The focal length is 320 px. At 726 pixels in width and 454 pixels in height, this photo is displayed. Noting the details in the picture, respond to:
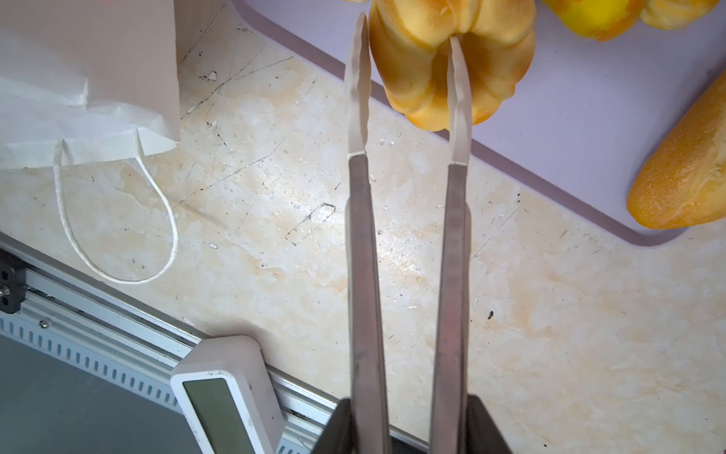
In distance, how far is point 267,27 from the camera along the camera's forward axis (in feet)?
0.796

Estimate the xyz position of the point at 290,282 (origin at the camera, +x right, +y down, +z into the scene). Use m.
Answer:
(-0.068, 0.051, 0.329)

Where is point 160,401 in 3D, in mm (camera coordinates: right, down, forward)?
(-246, 202, 432)

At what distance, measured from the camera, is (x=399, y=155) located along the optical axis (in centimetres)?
26.0

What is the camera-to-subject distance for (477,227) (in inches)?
10.53

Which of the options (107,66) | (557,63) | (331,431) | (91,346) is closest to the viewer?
(331,431)

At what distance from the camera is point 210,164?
298 mm

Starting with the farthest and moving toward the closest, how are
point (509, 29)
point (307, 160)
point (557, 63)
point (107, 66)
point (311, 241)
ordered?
point (311, 241), point (307, 160), point (557, 63), point (107, 66), point (509, 29)

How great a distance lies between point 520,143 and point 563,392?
25.3cm

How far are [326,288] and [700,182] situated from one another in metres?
0.297

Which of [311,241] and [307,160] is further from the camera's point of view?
[311,241]

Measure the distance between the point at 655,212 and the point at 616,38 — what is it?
4.46 inches

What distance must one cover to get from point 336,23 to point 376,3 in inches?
4.94

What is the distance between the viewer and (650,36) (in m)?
0.190

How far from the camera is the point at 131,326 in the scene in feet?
1.290

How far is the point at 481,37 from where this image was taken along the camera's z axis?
130 millimetres

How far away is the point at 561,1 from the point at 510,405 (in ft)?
1.136

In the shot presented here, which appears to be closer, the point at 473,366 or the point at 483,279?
the point at 483,279

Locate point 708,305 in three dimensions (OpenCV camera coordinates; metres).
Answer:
(0.305, 0.065, 0.247)

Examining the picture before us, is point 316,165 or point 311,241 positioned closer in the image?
point 316,165

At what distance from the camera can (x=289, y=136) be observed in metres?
0.274

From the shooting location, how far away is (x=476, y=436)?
2.86 inches
